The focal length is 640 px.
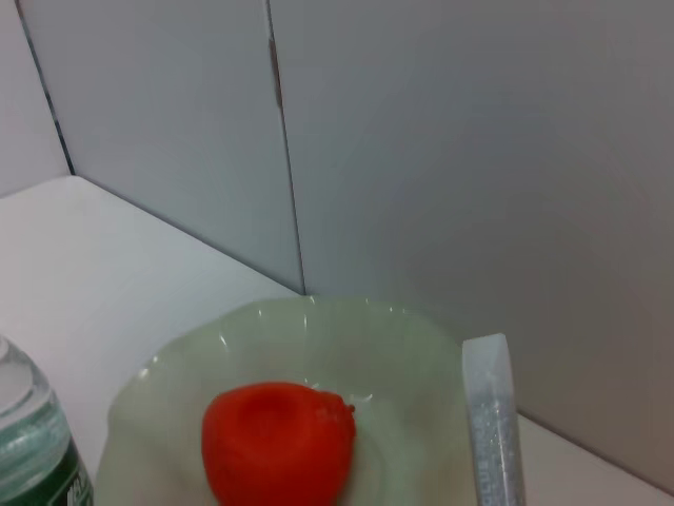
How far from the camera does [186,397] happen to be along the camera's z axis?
0.390 metres

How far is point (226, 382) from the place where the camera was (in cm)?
40.7

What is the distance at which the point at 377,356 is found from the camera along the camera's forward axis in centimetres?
41.5

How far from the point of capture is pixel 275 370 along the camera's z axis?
42.3cm

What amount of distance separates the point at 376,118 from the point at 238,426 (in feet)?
0.633

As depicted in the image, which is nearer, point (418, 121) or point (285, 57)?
point (418, 121)

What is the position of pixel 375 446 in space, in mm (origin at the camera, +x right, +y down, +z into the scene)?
(19, 117, 390)

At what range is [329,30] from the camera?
0.377 metres

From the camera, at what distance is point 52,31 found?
63.9cm

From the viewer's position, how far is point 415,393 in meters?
0.394

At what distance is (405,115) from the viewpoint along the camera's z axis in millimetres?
365

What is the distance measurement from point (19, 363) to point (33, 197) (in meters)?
0.495

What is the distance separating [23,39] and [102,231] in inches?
8.87

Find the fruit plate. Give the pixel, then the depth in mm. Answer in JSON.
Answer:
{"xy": [400, 349], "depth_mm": 407}

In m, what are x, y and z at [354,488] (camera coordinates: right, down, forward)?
(0.006, 0.134, 0.366)

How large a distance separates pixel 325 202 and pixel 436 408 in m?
0.164

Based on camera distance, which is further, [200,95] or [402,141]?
[200,95]

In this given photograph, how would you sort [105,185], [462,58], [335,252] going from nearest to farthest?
[462,58]
[335,252]
[105,185]
